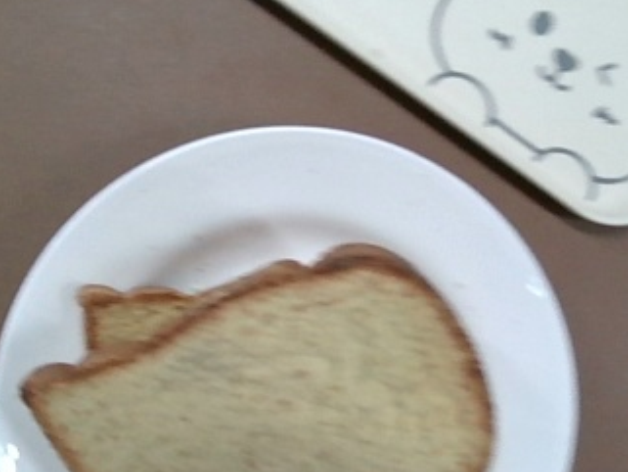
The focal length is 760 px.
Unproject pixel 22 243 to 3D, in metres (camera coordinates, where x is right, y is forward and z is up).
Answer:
(-0.118, 0.310, -0.004)

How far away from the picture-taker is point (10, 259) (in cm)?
31.0

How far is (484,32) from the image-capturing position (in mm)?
326

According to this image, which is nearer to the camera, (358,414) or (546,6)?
(358,414)

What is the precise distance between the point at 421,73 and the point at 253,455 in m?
0.171

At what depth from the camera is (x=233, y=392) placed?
0.254 metres

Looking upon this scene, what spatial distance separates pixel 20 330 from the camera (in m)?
0.280

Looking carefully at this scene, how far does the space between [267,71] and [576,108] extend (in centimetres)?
13.4

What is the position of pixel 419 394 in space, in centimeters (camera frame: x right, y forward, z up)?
(3.7, 26.1, -5.6)

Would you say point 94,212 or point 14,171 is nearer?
point 94,212

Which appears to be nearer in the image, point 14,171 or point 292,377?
point 292,377

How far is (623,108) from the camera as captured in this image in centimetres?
33.2

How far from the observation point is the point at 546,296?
30.0 cm

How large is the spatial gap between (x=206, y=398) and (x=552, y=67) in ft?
0.665

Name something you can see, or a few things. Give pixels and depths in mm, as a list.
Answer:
- plate (294,190): 298 mm

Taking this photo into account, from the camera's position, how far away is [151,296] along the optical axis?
28.0 cm

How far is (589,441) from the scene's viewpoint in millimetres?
336

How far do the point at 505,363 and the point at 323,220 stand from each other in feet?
0.311
